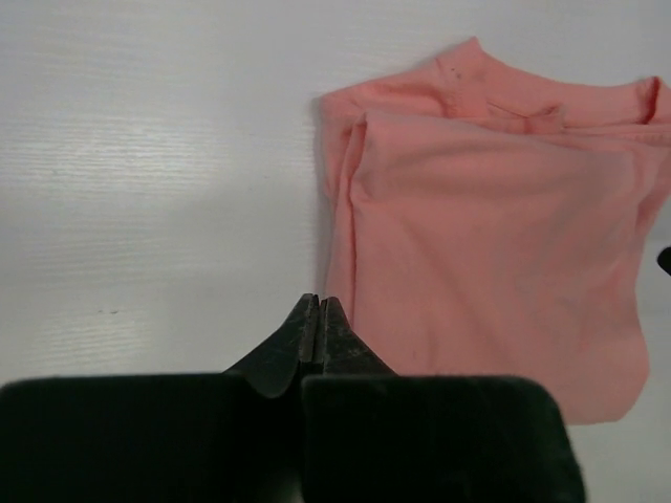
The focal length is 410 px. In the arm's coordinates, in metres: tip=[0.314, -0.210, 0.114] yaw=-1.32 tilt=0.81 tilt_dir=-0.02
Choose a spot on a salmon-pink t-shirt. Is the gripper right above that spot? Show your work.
Salmon-pink t-shirt: pixel (497, 191)
Where the gripper would land: (282, 266)
Error right in the picture ≈ 0.123 m
Error up in the picture ≈ 0.044 m
Picture right, in the arm's axes = (cos(yaw), sin(yaw)) = (cos(-1.32), sin(-1.32)) = (0.248, -0.969)
Picture up, in the arm's axes = (-sin(yaw), cos(yaw)) = (0.969, 0.248)
Move = error right × picture right + error up × picture up = 0.123 × (0.248, -0.969) + 0.044 × (0.969, 0.248) = (0.073, -0.108) m
Target = tip + move = (0.314, -0.210) + (0.073, -0.108) = (0.387, -0.318) m
Length of the move = √(0.073² + (-0.108)²) = 0.130 m
Lined up (within 0.02 m)? 0.130 ≥ 0.02, so no
